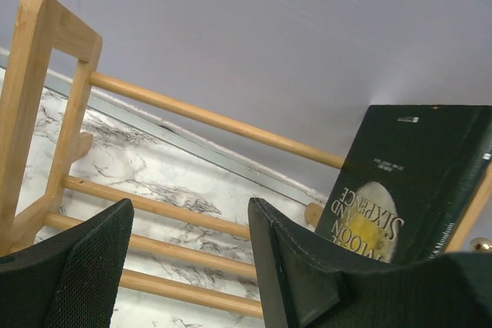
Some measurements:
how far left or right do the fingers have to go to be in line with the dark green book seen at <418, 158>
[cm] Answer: Estimate: 18.5 centimetres to the right.
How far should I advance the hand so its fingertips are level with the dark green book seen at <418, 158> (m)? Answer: About 0.079 metres.
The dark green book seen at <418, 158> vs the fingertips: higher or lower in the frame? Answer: The dark green book seen at <418, 158> is higher in the frame.
